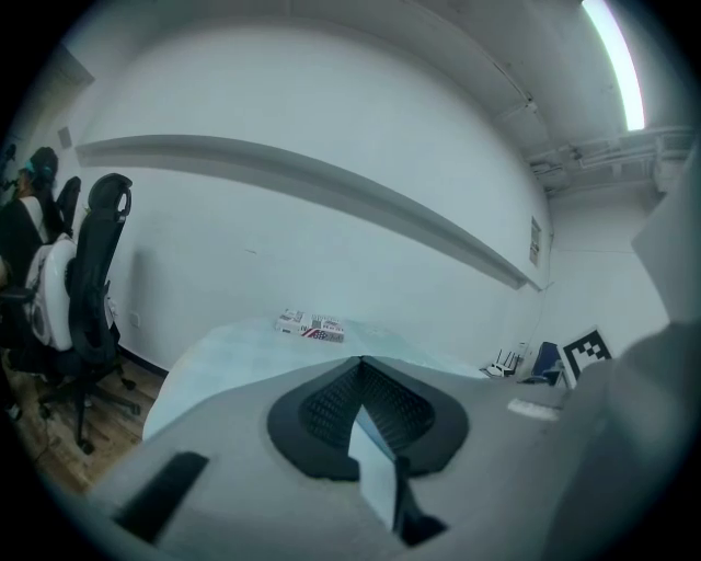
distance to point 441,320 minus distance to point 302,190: 15 inches
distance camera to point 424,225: 42 inches
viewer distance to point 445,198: 36 inches
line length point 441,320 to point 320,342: 41 inches
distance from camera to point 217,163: 26 inches
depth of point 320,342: 22 inches
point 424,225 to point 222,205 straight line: 49 inches
